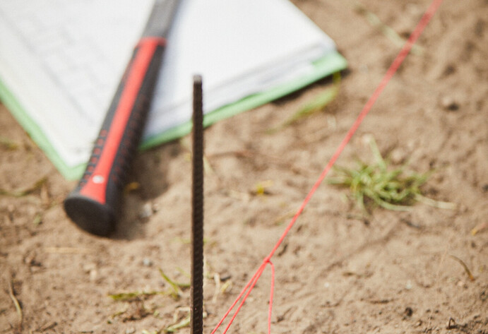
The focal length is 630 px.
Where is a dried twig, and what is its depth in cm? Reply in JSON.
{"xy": [15, 303], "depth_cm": 39.6}
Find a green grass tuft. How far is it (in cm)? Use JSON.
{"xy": [385, 185], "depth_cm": 45.4}
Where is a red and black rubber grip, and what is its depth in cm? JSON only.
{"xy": [116, 143], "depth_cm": 44.1}
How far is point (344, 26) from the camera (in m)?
0.573
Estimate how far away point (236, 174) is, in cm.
47.2
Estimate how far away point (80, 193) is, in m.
0.416
